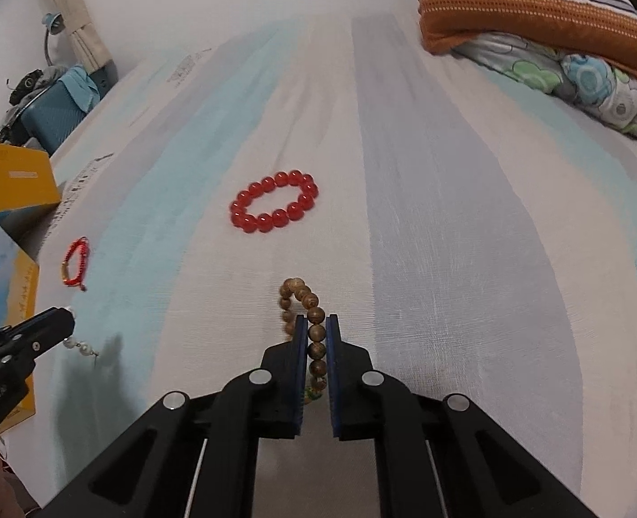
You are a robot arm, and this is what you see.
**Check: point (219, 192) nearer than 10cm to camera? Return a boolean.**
False

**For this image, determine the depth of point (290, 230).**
21.7cm or so.

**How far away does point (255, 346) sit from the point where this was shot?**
Looks like 16.3cm.

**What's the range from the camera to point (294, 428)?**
6.3cm from the camera.

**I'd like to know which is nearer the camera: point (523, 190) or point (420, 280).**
Point (420, 280) sits closer.

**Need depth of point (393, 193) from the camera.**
Somewhere near 22.7cm.

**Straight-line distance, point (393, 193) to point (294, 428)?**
Approximately 20.5cm.

